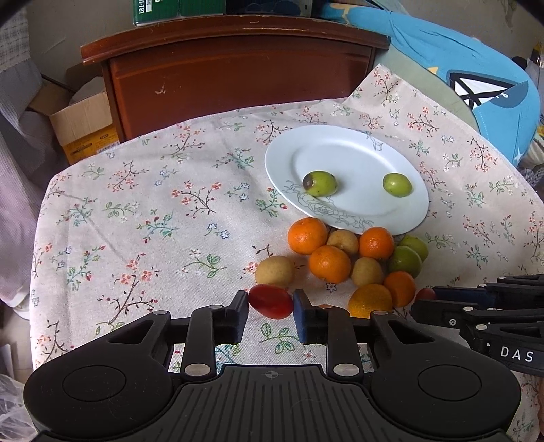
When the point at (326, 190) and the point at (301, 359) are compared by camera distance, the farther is the point at (326, 190).
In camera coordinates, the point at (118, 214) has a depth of 235 mm.
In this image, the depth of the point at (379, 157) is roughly 325 mm.
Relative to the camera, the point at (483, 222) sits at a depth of 274 mm.
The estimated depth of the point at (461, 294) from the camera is 155 mm.
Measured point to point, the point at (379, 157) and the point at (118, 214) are 338 mm apart.
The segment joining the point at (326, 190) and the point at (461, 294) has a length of 160 mm.
